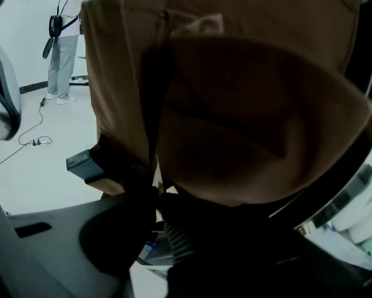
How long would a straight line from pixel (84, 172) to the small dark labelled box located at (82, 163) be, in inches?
0.6 inches.
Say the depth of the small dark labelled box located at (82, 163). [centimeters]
11.3 centimeters.
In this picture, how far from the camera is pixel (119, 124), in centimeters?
10.9 centimeters.
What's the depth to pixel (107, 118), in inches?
4.6 inches.
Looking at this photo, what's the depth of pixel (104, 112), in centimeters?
11.2 centimeters.
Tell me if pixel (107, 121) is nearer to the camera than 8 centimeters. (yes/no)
No.
